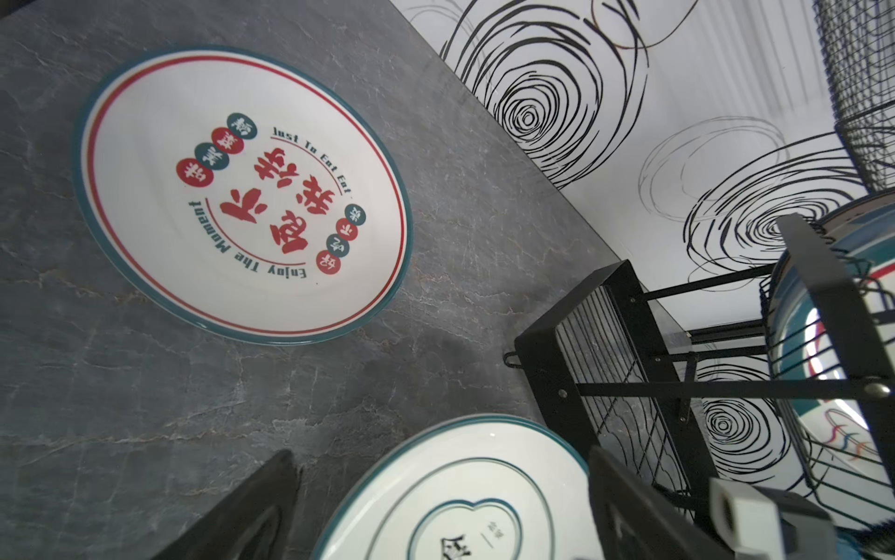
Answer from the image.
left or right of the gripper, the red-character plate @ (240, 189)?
Left.
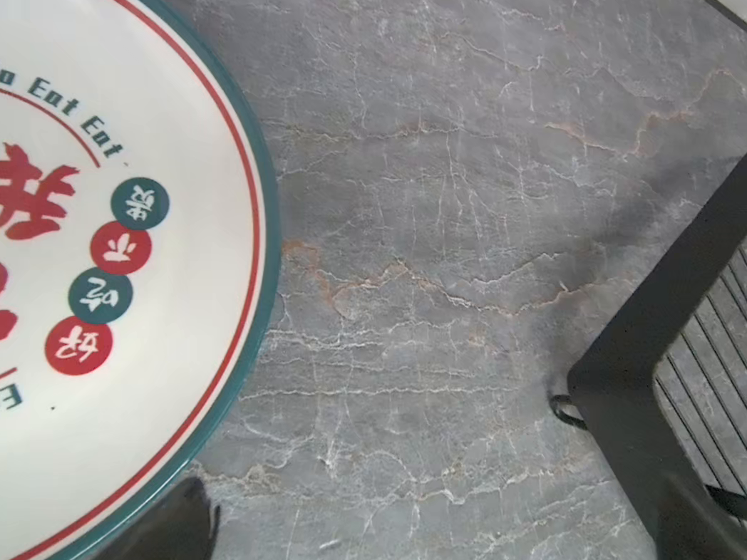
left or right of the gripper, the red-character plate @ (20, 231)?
Left.
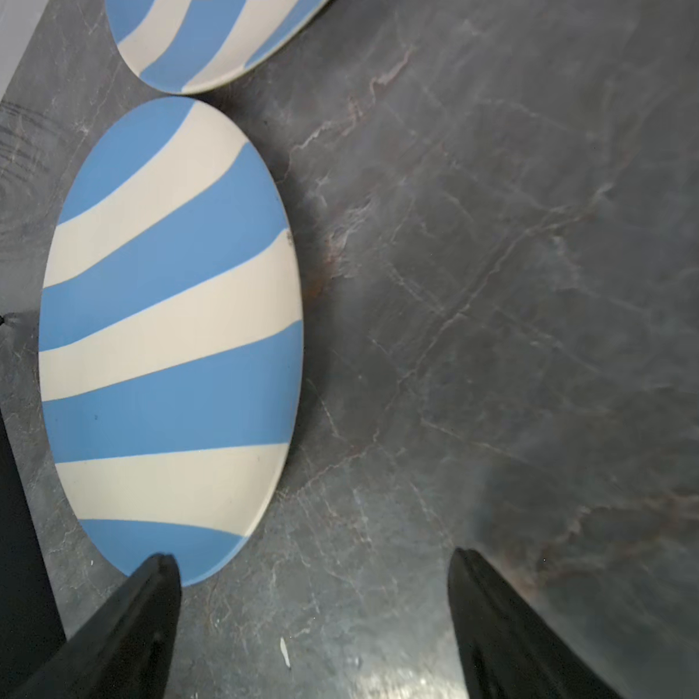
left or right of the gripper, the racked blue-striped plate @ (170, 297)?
Left.
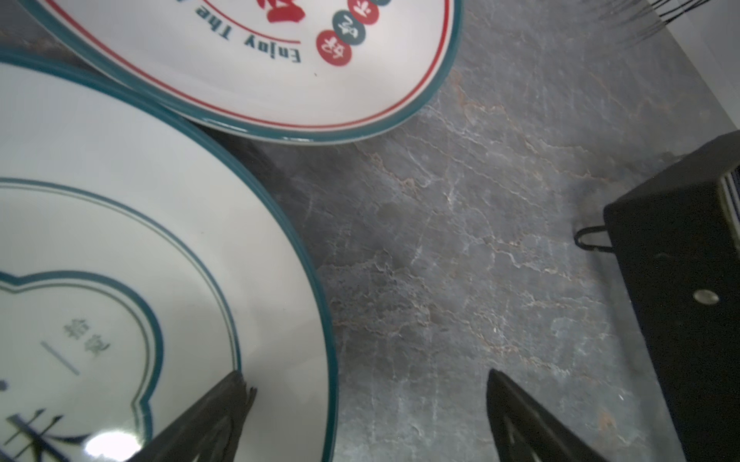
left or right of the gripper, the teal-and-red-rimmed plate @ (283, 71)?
Left.
